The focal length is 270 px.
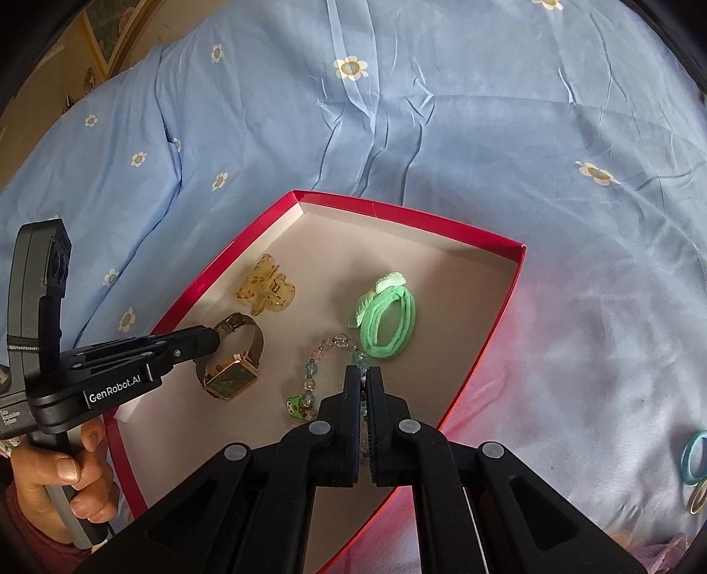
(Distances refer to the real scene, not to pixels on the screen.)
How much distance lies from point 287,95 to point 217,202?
214 millimetres

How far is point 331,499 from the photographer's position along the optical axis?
106 millimetres

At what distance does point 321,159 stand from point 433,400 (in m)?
0.333

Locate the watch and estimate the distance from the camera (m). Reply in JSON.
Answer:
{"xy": [237, 360], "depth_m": 0.148}

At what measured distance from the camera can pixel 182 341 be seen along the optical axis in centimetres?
15.0

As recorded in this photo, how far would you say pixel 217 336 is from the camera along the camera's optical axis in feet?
0.585

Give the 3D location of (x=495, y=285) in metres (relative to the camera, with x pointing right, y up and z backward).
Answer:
(0.081, 0.011, -0.148)

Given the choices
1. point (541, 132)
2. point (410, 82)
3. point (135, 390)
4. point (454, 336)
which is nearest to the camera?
point (135, 390)

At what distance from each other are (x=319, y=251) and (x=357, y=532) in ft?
0.633

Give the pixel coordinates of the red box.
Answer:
[499,304]

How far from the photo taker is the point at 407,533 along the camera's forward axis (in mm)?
87

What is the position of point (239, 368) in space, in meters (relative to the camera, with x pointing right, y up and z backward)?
(-0.072, -0.040, -0.150)

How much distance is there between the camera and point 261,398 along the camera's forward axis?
0.500 ft

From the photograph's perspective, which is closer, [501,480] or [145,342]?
[501,480]

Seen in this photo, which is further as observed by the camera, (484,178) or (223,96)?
(223,96)

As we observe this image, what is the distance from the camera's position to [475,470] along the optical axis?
63mm

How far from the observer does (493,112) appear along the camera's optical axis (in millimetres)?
231

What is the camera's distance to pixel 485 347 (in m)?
0.106

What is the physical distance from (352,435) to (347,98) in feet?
1.253
